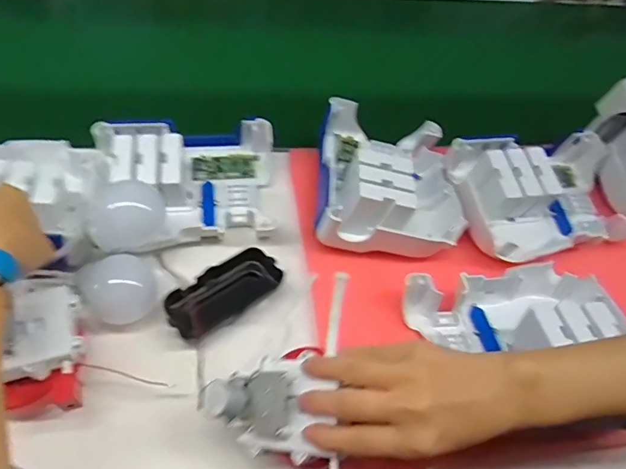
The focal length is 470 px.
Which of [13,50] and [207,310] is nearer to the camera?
[207,310]

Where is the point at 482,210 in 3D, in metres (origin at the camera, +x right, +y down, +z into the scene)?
(0.175, -0.025, 0.498)

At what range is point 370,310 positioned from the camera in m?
0.46

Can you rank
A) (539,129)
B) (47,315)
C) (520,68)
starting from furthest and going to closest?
(520,68) → (539,129) → (47,315)

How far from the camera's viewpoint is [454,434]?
0.28m

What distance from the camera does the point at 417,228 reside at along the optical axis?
0.51 m

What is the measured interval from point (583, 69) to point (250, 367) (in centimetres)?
107.7

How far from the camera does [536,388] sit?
292mm

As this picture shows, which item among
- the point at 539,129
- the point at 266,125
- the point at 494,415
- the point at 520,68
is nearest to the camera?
the point at 494,415

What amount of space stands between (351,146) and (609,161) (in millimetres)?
295

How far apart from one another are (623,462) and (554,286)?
15.6 cm

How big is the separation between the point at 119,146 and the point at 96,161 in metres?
0.05

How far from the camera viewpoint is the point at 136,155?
0.46m

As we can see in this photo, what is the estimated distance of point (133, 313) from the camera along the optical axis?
0.41 m

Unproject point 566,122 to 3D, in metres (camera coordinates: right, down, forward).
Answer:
(0.387, -0.172, 0.739)

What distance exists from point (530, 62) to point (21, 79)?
3.364 feet

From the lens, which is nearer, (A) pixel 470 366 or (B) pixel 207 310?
(A) pixel 470 366

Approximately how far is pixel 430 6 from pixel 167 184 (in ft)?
2.20

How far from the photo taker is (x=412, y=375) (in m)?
0.29

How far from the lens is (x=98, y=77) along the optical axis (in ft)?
2.69

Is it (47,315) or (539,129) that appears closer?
(47,315)

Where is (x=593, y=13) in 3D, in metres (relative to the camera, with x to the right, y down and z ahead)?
(0.558, -0.441, 0.966)

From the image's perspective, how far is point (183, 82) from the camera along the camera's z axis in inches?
32.74
